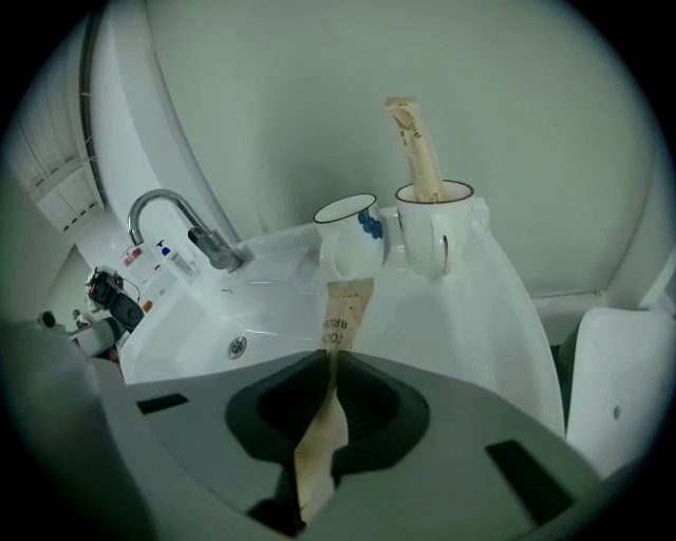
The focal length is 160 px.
**Distance from camera: which is greater, the spot at pixel (254, 200) or the spot at pixel (248, 262)?**
The spot at pixel (254, 200).

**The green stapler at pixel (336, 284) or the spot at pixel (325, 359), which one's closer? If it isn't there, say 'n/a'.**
n/a

**How much distance lies between the spot at pixel (260, 213) and the spot at pixel (265, 209), point to point? Report lengths in centimeters.**
3.2 centimeters.

**Point to an upright paper-wrapped toothbrush. If it isn't there, say 'n/a'.**
(417, 148)

